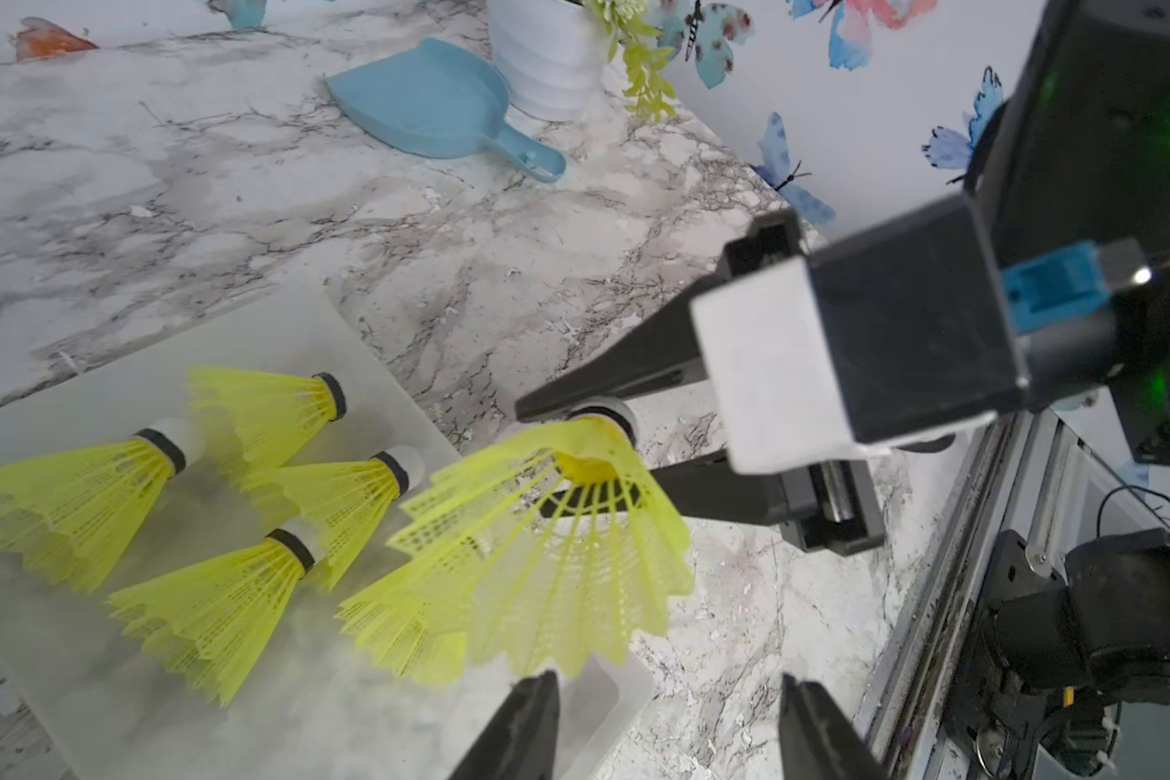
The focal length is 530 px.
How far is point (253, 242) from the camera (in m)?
0.357
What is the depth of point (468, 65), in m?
0.497
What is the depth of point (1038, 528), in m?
0.510
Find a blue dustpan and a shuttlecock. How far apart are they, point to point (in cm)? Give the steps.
Blue dustpan: at (430, 100), depth: about 47.2 cm
Shuttlecock: at (63, 508), depth: about 22.1 cm
Gap in the image plane: about 29.7 cm
Depth gap = 47.2 - 22.1 = 25.1 cm
Straight-line distance = sqrt(gap in the image plane^2 + depth gap^2) = sqrt(29.7^2 + 25.1^2) = 38.9 cm
